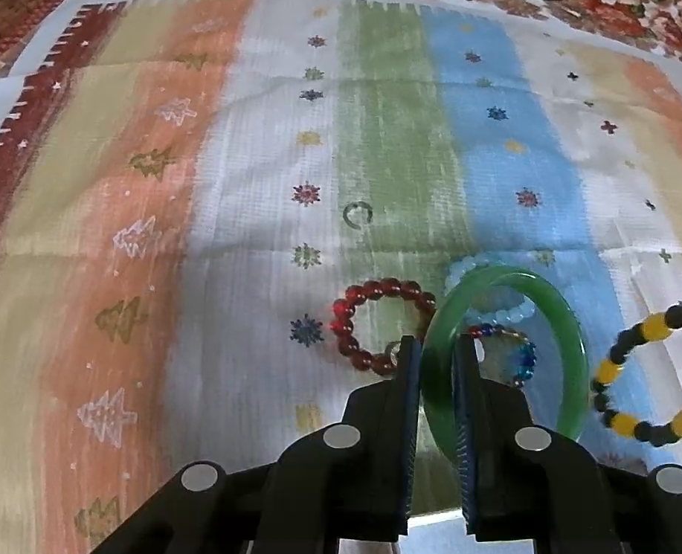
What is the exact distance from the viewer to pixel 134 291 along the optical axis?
1.000 ft

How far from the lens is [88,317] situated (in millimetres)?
290

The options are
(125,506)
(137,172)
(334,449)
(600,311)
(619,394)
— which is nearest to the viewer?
(334,449)

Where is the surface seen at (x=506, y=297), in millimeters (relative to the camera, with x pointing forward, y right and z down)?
(329, 124, 16)

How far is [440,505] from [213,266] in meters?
0.219

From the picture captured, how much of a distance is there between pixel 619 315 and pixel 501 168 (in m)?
0.171

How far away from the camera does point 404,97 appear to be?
0.435 m

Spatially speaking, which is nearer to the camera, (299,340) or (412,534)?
(412,534)

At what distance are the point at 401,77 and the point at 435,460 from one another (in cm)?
37.8

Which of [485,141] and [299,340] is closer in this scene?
[299,340]

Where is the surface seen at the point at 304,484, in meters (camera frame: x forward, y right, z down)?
(0.070, -0.007, 0.034)

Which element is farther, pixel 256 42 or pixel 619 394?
pixel 256 42

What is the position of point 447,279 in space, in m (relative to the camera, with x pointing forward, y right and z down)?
(0.331, 0.078, 0.002)

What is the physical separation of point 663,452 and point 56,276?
471 mm

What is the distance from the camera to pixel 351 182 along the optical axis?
0.372 meters

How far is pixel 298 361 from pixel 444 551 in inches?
5.85

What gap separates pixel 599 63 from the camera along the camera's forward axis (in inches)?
21.12

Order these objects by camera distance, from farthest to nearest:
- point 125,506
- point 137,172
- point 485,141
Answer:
1. point 485,141
2. point 137,172
3. point 125,506

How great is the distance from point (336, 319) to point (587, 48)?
22.81 inches

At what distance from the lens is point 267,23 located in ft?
1.596

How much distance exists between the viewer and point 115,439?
24.7 centimetres

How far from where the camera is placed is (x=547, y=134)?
42.7 centimetres

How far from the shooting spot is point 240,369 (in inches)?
11.15
